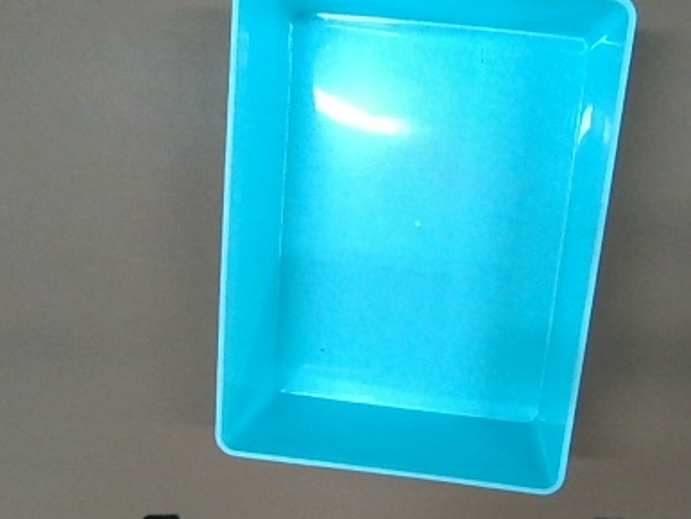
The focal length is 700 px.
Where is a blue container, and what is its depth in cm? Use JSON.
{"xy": [426, 126], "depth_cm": 52.1}
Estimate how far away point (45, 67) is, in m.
0.528
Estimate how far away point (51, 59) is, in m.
0.526
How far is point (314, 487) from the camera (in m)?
0.590
